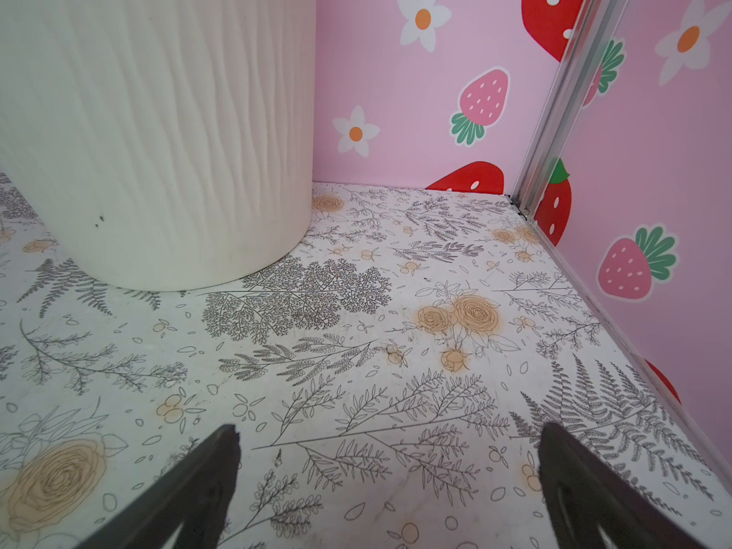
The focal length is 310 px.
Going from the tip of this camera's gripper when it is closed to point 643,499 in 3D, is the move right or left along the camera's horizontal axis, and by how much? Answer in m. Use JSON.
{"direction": "right", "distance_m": 0.052}

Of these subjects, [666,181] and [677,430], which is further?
[666,181]

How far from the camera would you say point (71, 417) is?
0.191 metres

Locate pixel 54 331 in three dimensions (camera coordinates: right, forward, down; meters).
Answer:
(-0.216, 0.233, 0.037)

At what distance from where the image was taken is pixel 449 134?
1.421ft

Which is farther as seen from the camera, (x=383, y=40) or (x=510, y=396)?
(x=383, y=40)

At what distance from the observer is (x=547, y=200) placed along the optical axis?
17.72 inches

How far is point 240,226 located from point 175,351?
0.095m

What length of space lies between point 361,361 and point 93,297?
0.700ft

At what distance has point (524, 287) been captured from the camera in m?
0.299

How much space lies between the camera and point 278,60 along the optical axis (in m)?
0.206

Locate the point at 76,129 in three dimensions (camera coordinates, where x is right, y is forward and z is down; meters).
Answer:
(-0.148, 0.169, -0.070)

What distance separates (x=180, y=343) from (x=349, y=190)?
267 mm

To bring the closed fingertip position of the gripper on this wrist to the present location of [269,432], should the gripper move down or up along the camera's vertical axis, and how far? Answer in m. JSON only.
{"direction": "down", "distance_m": 0.039}

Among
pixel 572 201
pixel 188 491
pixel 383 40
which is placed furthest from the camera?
pixel 572 201

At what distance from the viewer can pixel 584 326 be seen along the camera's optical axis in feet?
0.865

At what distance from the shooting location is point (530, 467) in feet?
0.590

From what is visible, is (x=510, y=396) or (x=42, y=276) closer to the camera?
(x=510, y=396)

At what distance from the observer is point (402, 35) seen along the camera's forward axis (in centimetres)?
36.4

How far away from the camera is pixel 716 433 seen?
221 mm

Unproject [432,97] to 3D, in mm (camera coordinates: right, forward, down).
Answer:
(90, 404, -224)

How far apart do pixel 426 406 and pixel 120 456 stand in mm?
174

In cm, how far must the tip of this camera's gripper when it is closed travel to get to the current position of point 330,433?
10.7

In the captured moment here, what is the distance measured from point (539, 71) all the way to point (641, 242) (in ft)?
0.811

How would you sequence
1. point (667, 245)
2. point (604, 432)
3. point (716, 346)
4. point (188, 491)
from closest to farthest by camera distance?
point (188, 491), point (604, 432), point (716, 346), point (667, 245)

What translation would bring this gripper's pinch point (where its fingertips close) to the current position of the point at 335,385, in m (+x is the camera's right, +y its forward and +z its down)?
(-0.026, 0.117, 0.022)

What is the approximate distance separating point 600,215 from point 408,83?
285 millimetres
